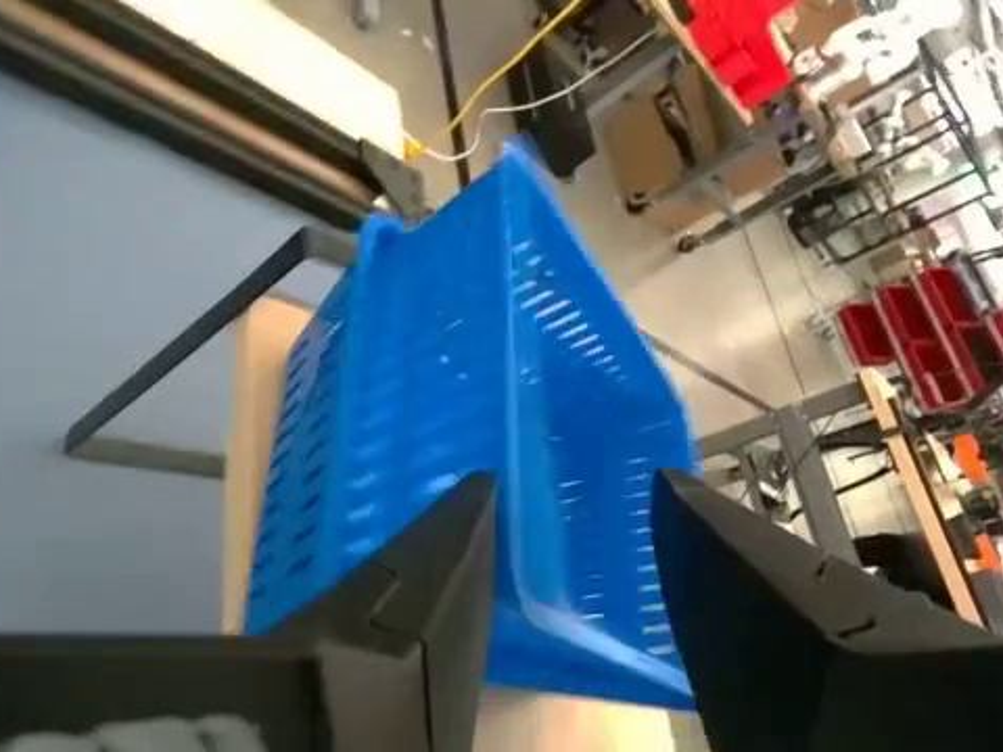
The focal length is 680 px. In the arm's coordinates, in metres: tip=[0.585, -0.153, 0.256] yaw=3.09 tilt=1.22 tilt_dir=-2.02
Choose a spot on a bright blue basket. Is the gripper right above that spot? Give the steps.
Bright blue basket: pixel (460, 452)
Going straight down, the gripper lands at: (25, 729)
Gap right in the picture ≈ 0.001 m
Gap up in the picture ≈ 0.021 m
Picture right, in the arm's axes = (cos(yaw), sin(yaw)) = (cos(3.09), sin(3.09)) = (-0.999, 0.052)
Picture up, in the arm's axes = (-sin(yaw), cos(yaw)) = (-0.052, -0.999)
Move = gap right × picture right + gap up × picture up = 0.001 × (-0.999, 0.052) + 0.021 × (-0.052, -0.999) = (-0.002, -0.021) m
Goal = tip + move = (0.585, -0.153) + (-0.002, -0.021) = (0.583, -0.174) m
Distance to move = √((-0.002)² + (-0.021)²) = 0.021 m
Lined up (within 0.02 m)? 0.021 ≥ 0.02, so no
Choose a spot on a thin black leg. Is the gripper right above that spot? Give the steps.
Thin black leg: pixel (178, 354)
Going straight down, the gripper lands at: (25, 729)
Gap right in the picture ≈ -0.027 m, ignoring height (the point only appears right of the landing spot because of the viewpoint)
Gap up in the picture ≈ 0.099 m
Picture right, in the arm's axes = (cos(yaw), sin(yaw)) = (cos(3.09), sin(3.09)) = (-0.999, 0.052)
Picture up, in the arm's axes = (-sin(yaw), cos(yaw)) = (-0.052, -0.999)
Move = gap right × picture right + gap up × picture up = -0.027 × (-0.999, 0.052) + 0.099 × (-0.052, -0.999) = (0.022, -0.100) m
Goal = tip + move = (0.585, -0.153) + (0.022, -0.100) = (0.607, -0.253) m
Distance to move = √(0.022² + (-0.100)²) = 0.102 m
Lined up (within 0.02 m)? 0.102 ≥ 0.02, so no
